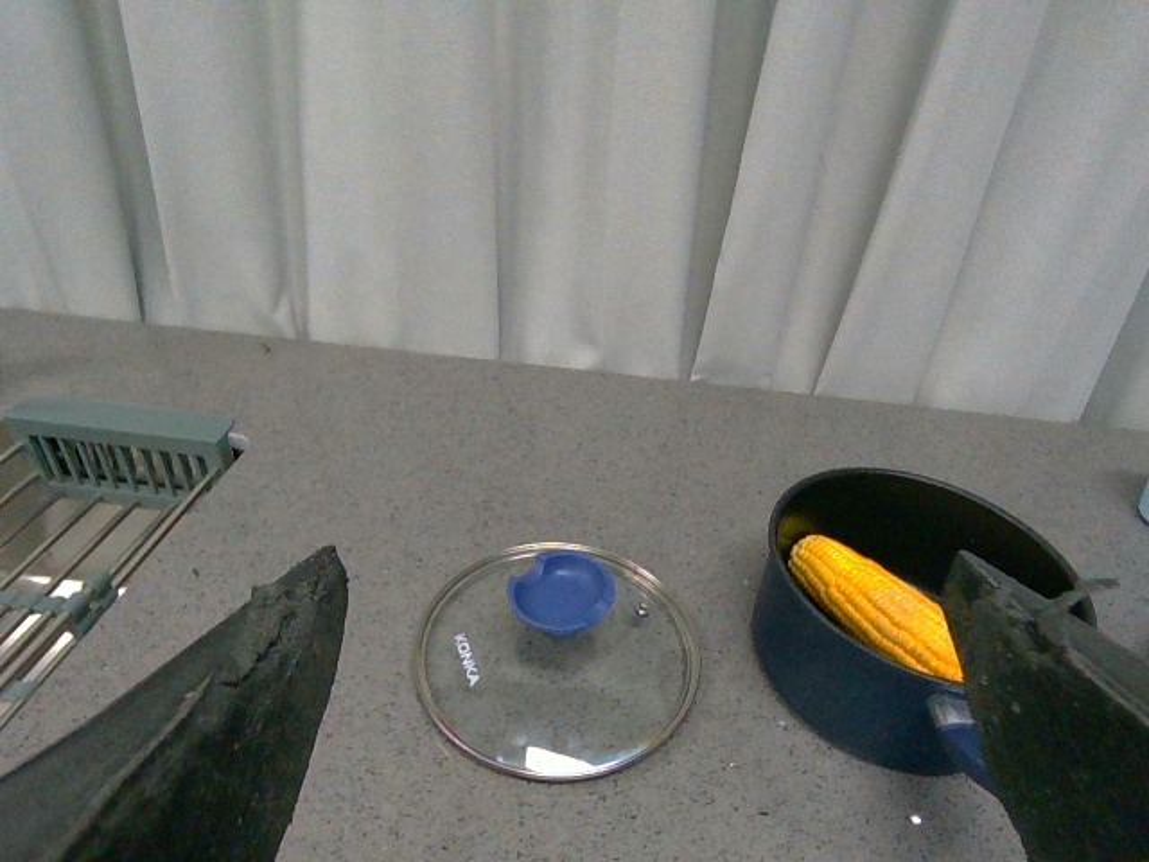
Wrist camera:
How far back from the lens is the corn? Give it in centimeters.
39.5 centimetres
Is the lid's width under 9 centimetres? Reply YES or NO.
NO
